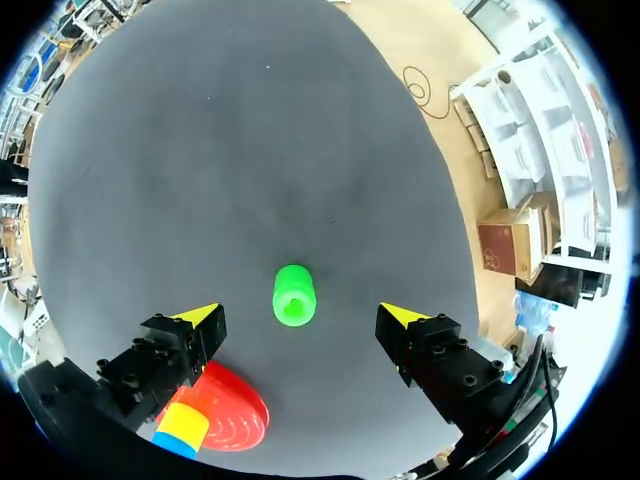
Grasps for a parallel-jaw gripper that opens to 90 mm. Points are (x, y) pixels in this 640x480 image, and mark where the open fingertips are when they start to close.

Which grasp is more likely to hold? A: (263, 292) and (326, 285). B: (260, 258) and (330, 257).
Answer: A

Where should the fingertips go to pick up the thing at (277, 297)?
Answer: [[260, 287], [329, 289]]

